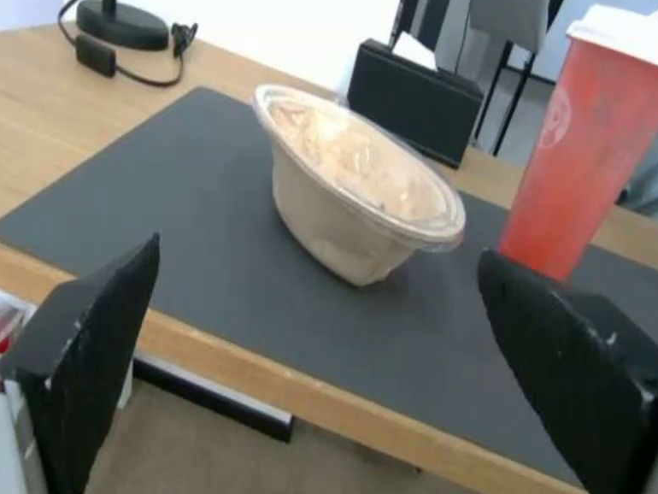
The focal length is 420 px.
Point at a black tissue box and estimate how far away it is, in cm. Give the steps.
Location: (429, 107)
Edge pixels: (352, 77), (472, 128)
Size in the image = √((472 - 352)² + (128 - 77)²) = 130 px
Physical size ≈ 19.4 cm
Depth = focal length · physical size / size in the image = 420 · 19.4 / 130 = 62.7 cm
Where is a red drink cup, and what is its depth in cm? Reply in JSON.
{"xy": [628, 68], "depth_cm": 27.7}
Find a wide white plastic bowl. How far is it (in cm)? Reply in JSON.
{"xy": [346, 231], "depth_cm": 28.7}
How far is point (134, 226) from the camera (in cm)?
29.6
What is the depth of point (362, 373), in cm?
25.4
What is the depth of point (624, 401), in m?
0.078
